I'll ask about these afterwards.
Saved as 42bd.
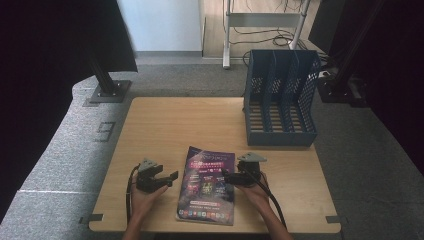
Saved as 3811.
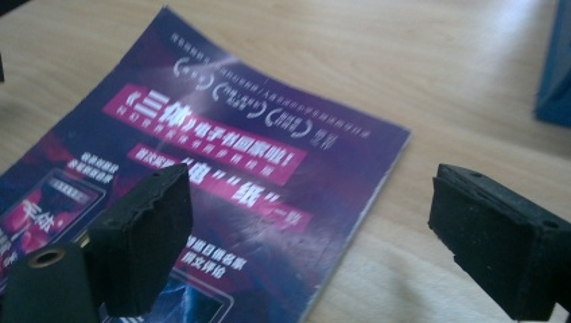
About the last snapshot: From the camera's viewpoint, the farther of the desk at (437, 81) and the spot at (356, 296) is the desk at (437, 81).
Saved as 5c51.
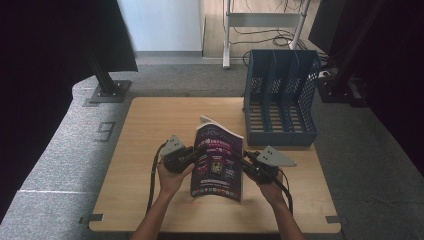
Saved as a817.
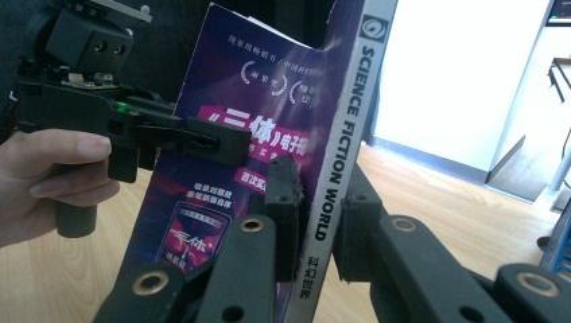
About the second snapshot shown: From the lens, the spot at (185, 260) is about 5.3 inches away.
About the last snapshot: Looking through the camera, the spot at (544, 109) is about 70.2 inches away.
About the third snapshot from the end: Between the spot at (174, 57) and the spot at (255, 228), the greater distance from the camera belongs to the spot at (174, 57).
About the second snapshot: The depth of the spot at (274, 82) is 7.6 inches.
